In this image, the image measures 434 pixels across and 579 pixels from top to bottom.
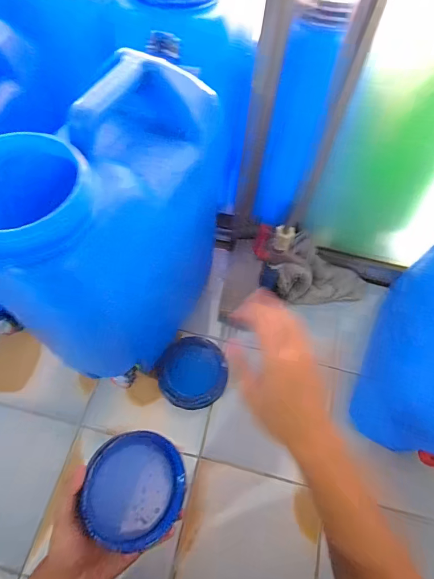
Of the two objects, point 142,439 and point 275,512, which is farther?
point 275,512

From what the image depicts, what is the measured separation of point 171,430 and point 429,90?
24.02 inches

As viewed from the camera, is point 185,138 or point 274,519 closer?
point 185,138

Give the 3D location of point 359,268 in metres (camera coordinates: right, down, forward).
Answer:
(0.277, -0.041, 0.717)

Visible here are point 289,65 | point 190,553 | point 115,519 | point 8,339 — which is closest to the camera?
point 115,519

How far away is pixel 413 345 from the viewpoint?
47.4 cm

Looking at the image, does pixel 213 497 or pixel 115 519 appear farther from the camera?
pixel 213 497

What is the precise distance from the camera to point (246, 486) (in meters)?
0.58

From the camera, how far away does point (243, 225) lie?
72.4 centimetres

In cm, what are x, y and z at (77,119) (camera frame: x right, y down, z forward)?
(-12.6, -15.3, 33.3)

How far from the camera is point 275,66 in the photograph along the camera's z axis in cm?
47.4

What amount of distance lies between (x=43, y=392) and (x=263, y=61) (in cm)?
68.0

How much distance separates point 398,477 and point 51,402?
0.64 meters

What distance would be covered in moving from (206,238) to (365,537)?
0.45 meters

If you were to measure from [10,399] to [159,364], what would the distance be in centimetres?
29.3

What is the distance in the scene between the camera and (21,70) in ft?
1.54

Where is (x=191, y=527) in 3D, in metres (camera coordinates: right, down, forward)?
(-0.038, 0.353, 0.546)

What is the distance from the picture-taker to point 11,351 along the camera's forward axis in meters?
0.68

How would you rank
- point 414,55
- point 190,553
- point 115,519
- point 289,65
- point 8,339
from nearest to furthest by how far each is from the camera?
point 115,519, point 289,65, point 190,553, point 414,55, point 8,339

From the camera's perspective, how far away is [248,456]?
59.6 centimetres

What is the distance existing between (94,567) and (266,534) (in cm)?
26.2

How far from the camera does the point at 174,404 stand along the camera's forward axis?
625 millimetres

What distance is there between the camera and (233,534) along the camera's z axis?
549 millimetres
